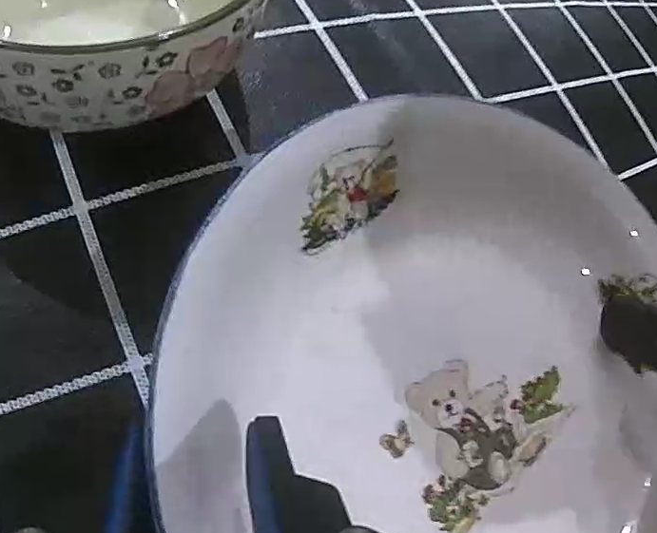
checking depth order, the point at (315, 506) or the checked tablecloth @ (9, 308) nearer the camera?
The nearer one is the point at (315, 506).

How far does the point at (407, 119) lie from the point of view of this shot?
Roughly 0.153 m from the viewpoint.

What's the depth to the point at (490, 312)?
About 0.172 m.

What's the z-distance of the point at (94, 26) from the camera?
Around 0.169 m.

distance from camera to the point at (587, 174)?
It's roughly 0.170 m from the lens.

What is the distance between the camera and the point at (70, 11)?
0.166 m from the camera.

